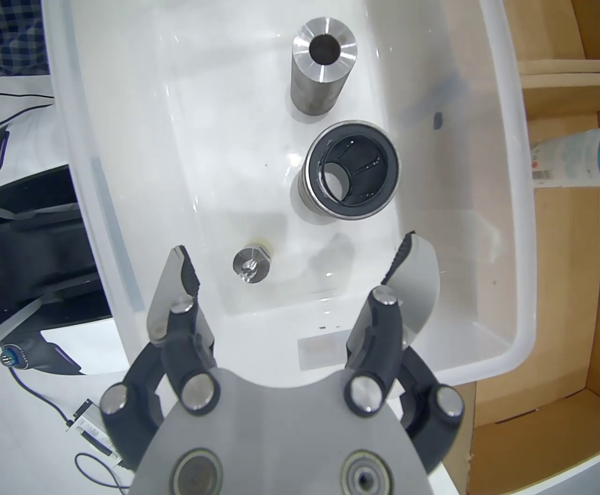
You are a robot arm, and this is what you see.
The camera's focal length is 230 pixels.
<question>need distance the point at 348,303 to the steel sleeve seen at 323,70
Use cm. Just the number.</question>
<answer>17.7</answer>
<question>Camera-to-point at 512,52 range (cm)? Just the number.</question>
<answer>8.1</answer>
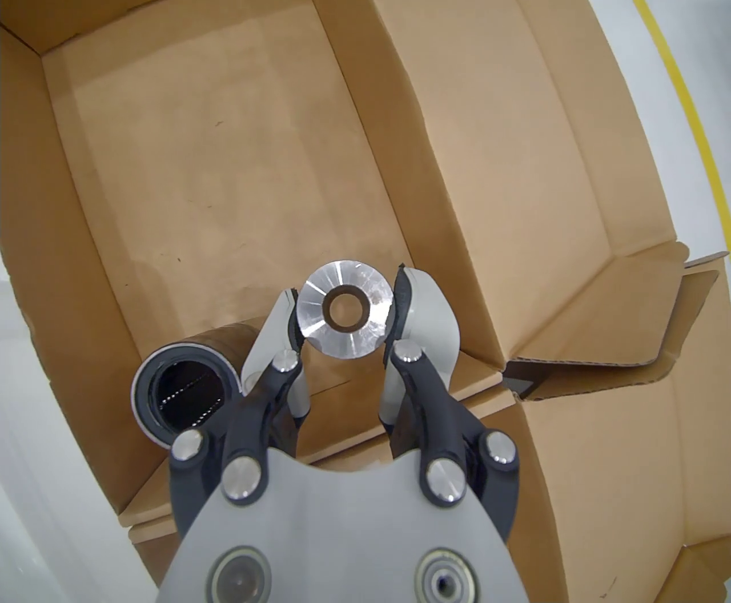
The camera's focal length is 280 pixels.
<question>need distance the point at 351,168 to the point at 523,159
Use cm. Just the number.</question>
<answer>11.4</answer>
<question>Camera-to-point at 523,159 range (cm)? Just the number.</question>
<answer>17.0</answer>
